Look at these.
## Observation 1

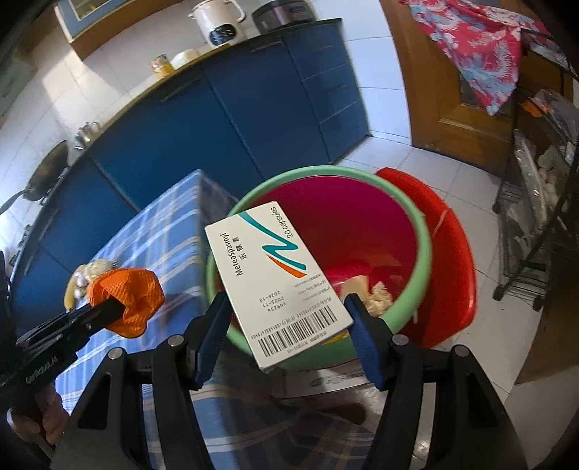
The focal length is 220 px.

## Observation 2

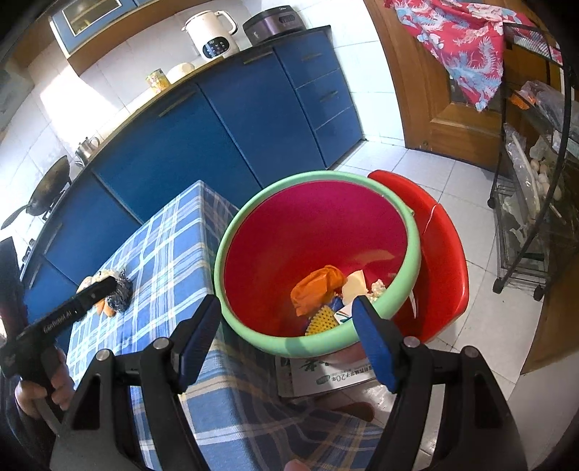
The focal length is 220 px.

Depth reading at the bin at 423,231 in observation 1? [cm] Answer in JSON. {"value_cm": 17.4}
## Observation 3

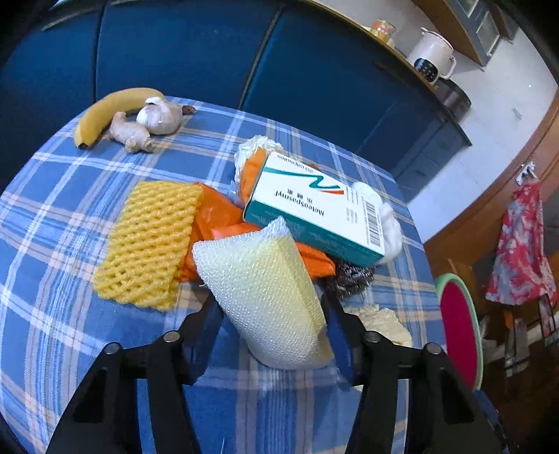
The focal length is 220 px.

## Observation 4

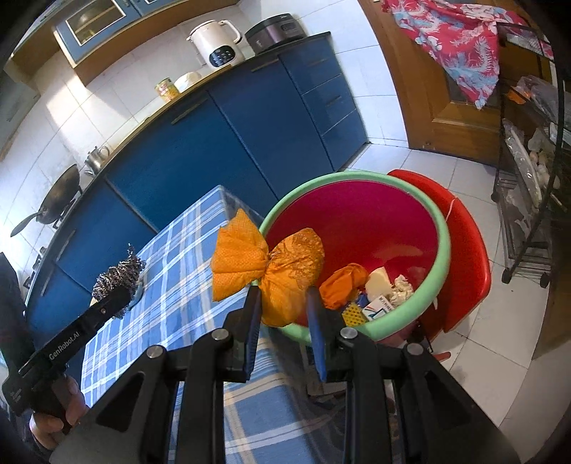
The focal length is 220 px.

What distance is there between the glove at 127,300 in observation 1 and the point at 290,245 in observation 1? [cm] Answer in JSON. {"value_cm": 13.2}
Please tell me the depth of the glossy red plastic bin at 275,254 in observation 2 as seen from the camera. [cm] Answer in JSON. {"value_cm": 37.2}
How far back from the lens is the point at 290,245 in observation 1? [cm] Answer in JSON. {"value_cm": 12.0}
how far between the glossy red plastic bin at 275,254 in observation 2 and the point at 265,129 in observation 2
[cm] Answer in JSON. {"value_cm": 68.2}
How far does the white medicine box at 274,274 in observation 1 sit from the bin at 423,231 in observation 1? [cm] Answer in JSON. {"value_cm": 14.6}
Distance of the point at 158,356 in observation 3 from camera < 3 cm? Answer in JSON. {"value": false}
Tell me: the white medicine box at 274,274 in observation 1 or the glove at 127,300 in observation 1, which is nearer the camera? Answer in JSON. {"value": "white medicine box"}
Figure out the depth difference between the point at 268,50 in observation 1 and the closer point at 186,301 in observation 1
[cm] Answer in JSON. {"value_cm": 42.9}
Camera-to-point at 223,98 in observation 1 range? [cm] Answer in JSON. {"value_cm": 65.4}
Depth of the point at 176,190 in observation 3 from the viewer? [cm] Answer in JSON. {"value_cm": 12.1}
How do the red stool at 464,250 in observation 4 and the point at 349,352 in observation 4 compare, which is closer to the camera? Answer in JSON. {"value": "point at 349,352 in observation 4"}
